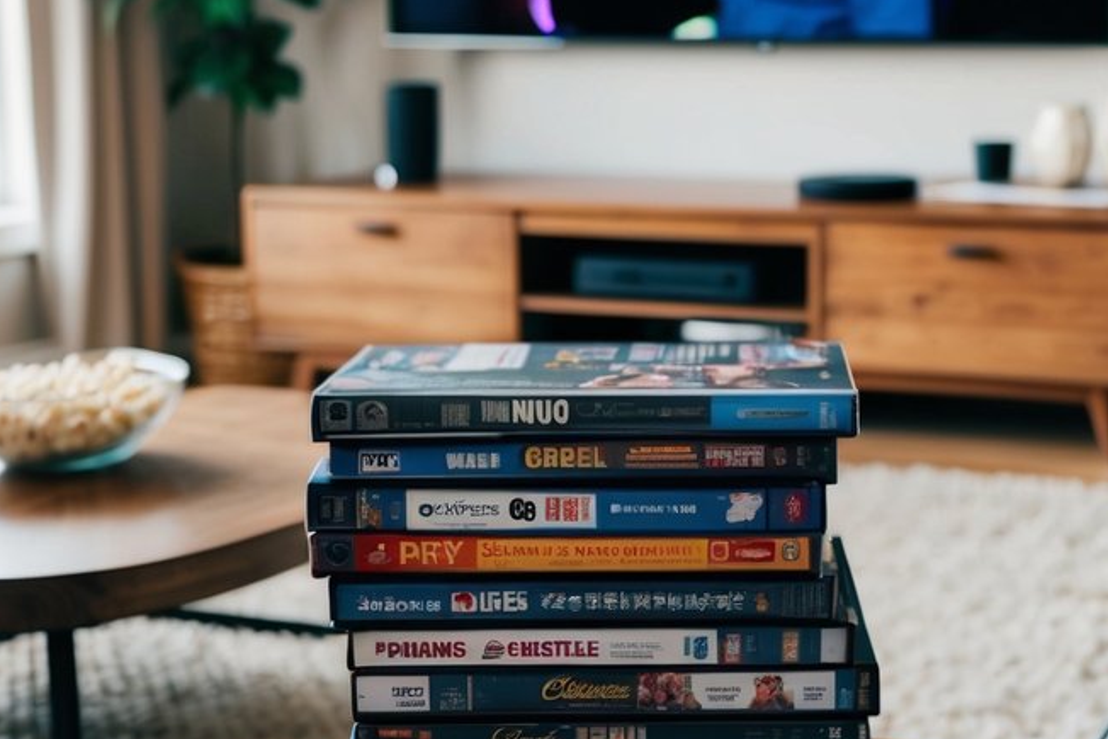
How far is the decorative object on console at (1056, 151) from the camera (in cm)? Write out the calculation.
Edge pixels: (1056, 104), (1056, 187)
Physical span ≈ 16.3 cm
Span in pixels = 187 − 104 = 83 px
Focal length ≈ 1920 px
Distance from the camera = focal length × physical span ÷ span in pixels = 1920 × 16.3 ÷ 83 = 377.1 cm
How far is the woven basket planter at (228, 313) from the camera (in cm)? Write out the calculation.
Edge pixels: (235, 261), (234, 385)
Physical span ≈ 27.9 cm
Span in pixels = √((235 − 234)² + (385 − 261)²) = 124 px
Distance from the camera = focal length × physical span ÷ span in pixels = 1920 × 27.9 ÷ 124 = 432.0 cm
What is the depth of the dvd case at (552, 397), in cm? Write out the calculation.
Edge pixels: (313, 390), (855, 387)
Physical span ≈ 25.9 cm
Span in pixels = √((855 − 313)² + (390 − 387)²) = 542 px
Distance from the camera = focal length × physical span ÷ span in pixels = 1920 × 25.9 ÷ 542 = 91.7 cm
